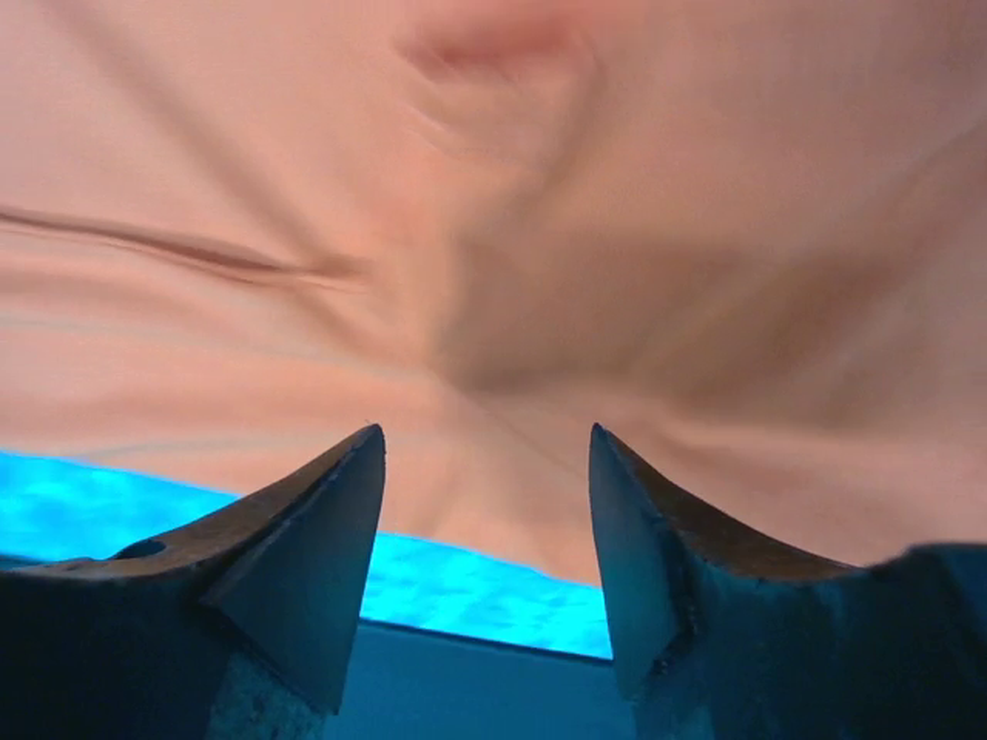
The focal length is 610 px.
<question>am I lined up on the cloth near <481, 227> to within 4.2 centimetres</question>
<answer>Yes.</answer>
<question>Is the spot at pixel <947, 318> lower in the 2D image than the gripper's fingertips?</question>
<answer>No.</answer>
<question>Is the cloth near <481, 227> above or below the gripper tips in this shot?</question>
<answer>Above.</answer>
